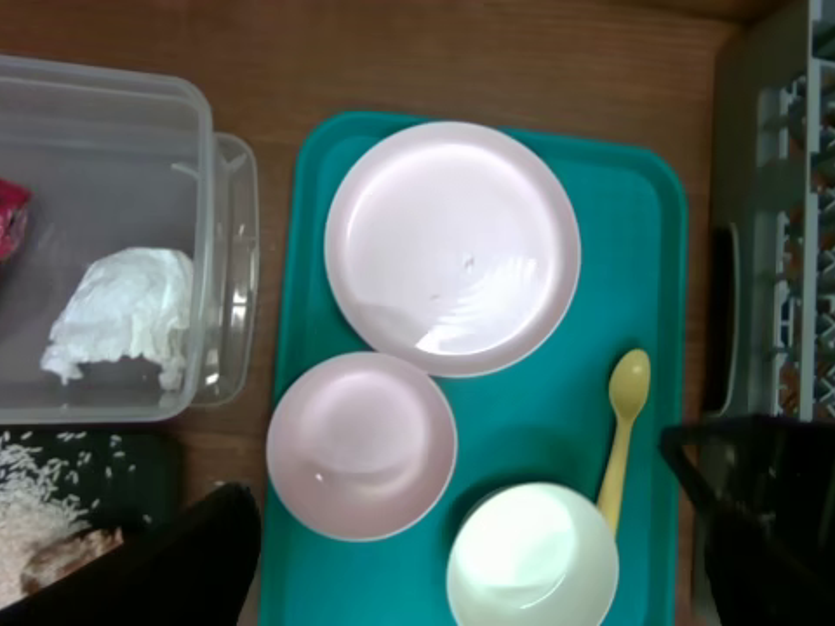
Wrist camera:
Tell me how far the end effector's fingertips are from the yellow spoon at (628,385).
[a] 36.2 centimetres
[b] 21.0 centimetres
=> a
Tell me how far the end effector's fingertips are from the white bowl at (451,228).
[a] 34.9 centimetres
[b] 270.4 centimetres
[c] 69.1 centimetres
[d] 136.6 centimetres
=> a
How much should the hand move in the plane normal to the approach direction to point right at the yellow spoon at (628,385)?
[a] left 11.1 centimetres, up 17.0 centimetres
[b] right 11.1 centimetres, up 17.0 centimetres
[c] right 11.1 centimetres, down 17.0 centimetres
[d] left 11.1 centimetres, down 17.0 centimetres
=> c
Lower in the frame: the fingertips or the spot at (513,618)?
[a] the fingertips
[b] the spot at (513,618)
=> b
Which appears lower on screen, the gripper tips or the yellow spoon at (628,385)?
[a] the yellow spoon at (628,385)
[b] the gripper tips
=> b
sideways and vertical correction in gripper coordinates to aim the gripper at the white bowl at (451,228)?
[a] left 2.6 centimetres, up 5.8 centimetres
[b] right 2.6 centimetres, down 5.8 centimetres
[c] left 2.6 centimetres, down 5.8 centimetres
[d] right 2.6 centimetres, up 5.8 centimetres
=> c
